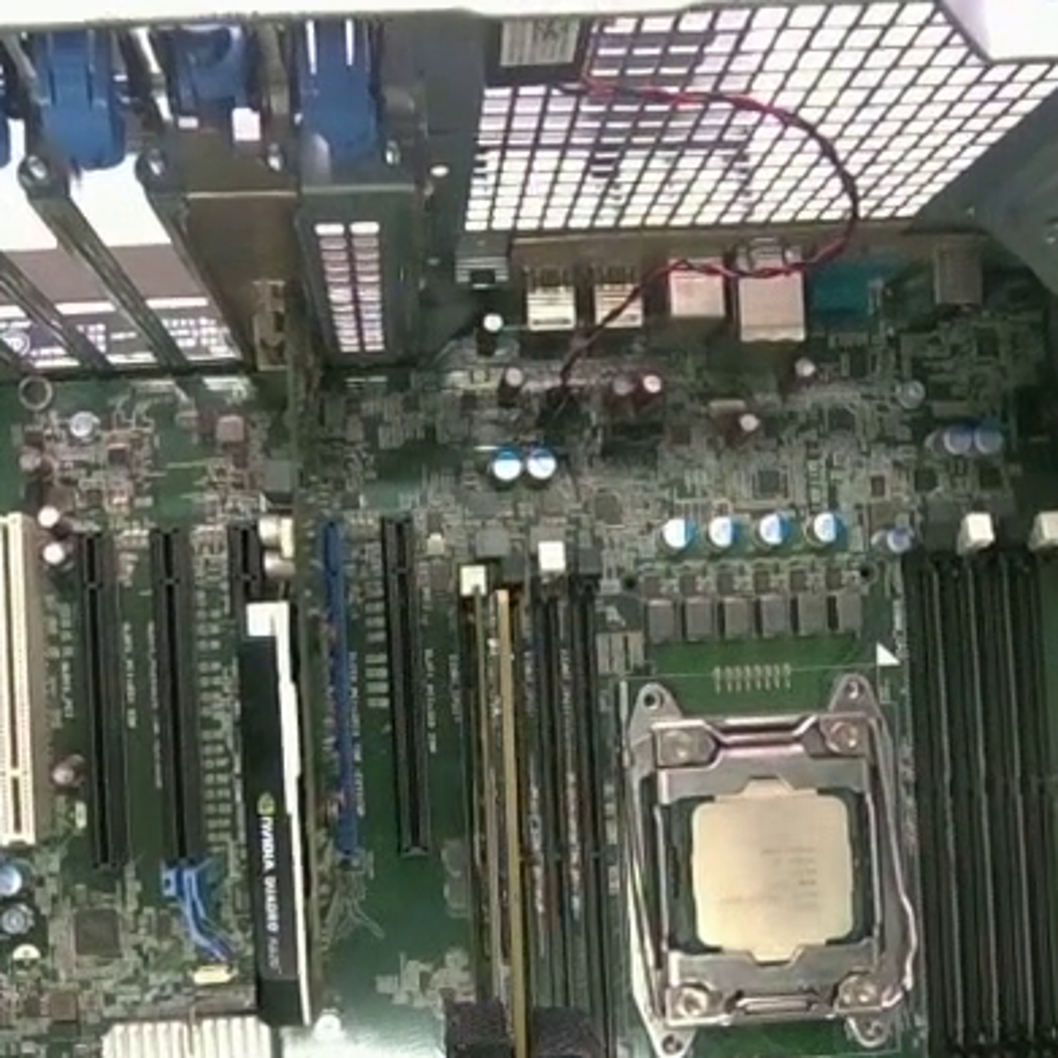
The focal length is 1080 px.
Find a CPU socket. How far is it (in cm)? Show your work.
Position in the image: (767, 883)
Edge pixels: (757, 719), (777, 1021)
Apparent size = sqrt((777 - 757)^2 + (1021 - 719)^2) = 303 px
Real size: about 8.2 cm
Distance from the camera = focal length * real size / apparent size = 1080 * 8.2 / 303 = 29.2 cm
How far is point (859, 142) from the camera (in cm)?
22.0
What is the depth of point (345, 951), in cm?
29.1
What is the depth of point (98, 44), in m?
0.165
